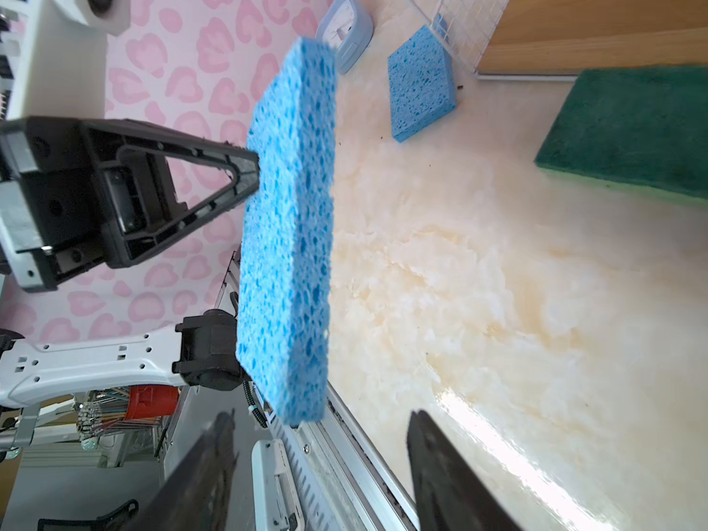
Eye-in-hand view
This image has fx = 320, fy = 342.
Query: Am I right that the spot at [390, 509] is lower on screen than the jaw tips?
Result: yes
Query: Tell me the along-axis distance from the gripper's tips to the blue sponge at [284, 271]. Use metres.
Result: around 0.038 metres
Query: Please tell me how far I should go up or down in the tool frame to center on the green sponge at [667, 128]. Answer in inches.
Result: 2.5 inches up
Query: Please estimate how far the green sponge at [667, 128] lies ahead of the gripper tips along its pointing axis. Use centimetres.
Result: around 13.9 centimetres
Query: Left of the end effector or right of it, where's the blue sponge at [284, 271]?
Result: left
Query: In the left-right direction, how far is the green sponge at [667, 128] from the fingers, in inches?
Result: 8.2 inches right
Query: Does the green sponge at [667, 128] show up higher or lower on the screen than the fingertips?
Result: higher
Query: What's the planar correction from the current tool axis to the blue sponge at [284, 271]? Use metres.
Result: 0.013 metres left, 0.029 metres up
